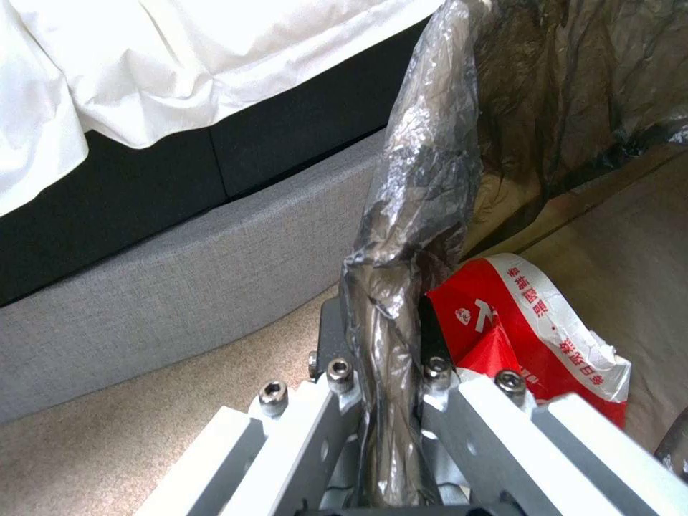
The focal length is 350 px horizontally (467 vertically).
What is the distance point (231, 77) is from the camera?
0.312 m

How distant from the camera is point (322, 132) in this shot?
40.2cm

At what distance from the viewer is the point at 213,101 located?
1.022 feet

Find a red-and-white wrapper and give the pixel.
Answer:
(527, 322)

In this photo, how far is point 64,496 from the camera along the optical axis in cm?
39.9

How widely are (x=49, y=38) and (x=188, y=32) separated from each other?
9.0cm

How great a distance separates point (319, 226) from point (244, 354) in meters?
0.170

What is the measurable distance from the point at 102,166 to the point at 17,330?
0.192 meters

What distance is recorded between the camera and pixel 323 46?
33.3 centimetres

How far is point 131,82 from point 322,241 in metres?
0.250

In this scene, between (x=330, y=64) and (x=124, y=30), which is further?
(x=330, y=64)

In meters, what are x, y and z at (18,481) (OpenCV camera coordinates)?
(-0.386, 0.199, 0.417)

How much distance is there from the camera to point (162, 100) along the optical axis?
0.278 metres

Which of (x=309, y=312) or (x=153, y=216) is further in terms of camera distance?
(x=309, y=312)

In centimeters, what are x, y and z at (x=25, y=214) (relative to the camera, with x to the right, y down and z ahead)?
(-29.3, -3.1, 32.1)

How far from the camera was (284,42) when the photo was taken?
32.1 centimetres

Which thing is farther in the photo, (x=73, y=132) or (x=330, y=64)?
(x=330, y=64)

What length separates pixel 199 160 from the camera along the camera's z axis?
0.356 metres
